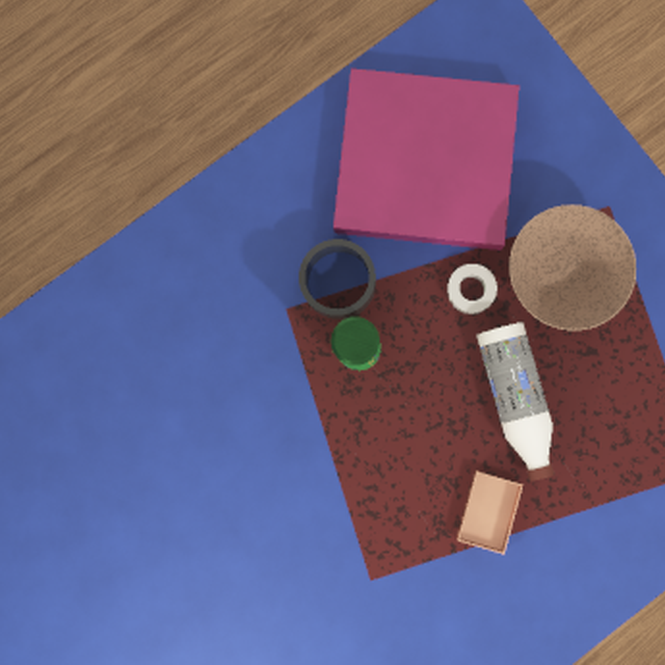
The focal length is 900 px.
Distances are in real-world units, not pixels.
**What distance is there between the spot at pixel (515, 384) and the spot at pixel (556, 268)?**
16 centimeters

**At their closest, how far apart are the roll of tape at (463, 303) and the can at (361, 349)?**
10 centimeters

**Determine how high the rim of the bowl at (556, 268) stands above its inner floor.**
6 centimeters

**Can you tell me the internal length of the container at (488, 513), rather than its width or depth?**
8 centimeters

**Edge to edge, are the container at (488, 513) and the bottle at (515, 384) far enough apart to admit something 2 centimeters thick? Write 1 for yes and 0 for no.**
0

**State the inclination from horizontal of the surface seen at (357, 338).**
0°

